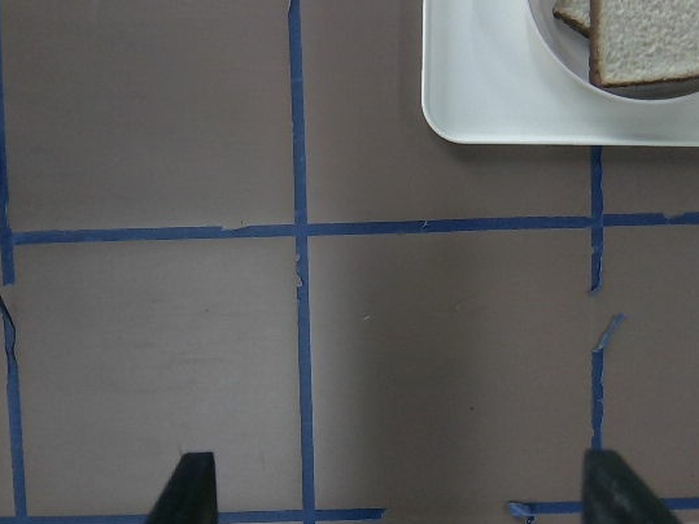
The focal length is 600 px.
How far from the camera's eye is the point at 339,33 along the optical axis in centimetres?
47.7

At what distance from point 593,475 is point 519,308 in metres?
0.36

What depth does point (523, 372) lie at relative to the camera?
489 mm

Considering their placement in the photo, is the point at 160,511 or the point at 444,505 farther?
the point at 444,505

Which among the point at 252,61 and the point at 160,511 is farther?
the point at 252,61

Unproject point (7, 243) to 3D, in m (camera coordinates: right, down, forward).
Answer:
(-0.277, -0.015, 0.485)

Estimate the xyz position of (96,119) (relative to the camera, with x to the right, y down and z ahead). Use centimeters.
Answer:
(-20.3, -11.4, 48.0)

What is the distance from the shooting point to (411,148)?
0.48m

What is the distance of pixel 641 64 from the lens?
0.45m

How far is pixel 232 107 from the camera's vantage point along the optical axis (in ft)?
1.57

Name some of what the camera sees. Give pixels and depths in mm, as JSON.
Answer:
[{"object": "bread", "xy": [668, 3], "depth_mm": 446}]

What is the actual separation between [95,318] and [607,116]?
0.45 m

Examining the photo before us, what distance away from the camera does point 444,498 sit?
0.50 meters

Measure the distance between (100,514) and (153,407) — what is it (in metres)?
0.10

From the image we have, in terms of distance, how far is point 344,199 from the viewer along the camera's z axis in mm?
485

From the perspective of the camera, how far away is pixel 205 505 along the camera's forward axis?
0.14 m

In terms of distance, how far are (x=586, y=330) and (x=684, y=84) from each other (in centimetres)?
21.1
